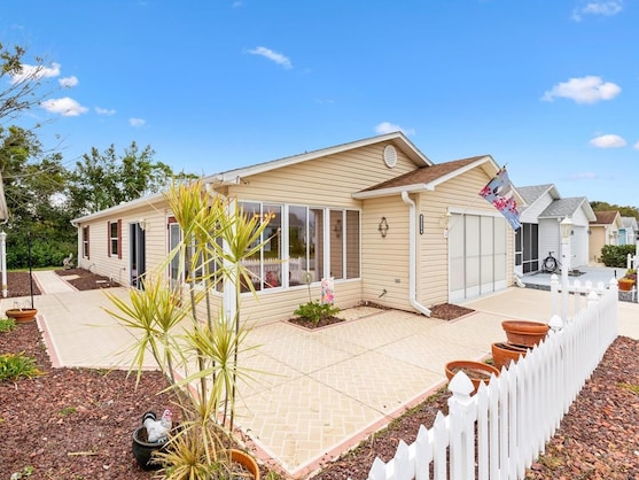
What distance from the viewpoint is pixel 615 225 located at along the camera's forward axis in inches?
953

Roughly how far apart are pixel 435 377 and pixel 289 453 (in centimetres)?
243

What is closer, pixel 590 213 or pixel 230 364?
pixel 230 364

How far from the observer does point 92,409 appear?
359 cm

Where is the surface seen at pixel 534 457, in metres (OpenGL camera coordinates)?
(1.72, -1.74, -2.81)

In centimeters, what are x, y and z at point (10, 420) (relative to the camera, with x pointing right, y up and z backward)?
(-315, -184, -328)

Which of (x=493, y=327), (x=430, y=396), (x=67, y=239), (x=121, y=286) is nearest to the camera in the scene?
(x=430, y=396)

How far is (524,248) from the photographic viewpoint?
51.9ft

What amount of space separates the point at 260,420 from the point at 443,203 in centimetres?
725

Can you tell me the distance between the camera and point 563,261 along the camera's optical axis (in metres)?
5.80

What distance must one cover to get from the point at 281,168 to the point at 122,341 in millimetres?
4643

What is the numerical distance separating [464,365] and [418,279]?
13.7 ft

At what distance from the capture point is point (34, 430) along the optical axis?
3.15m

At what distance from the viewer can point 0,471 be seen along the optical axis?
2.53m

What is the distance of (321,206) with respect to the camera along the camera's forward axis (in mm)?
8259

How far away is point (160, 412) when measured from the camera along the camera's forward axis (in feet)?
11.6

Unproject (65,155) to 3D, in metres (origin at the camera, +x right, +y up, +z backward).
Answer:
(-15.91, 5.29, -20.44)

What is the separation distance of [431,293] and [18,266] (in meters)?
26.4

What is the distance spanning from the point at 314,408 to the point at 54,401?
3.00 m

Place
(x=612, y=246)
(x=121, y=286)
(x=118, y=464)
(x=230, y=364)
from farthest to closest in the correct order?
(x=612, y=246), (x=121, y=286), (x=118, y=464), (x=230, y=364)

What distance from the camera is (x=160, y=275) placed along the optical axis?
2247 millimetres

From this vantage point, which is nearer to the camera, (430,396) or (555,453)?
(555,453)

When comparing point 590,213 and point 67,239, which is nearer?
point 590,213
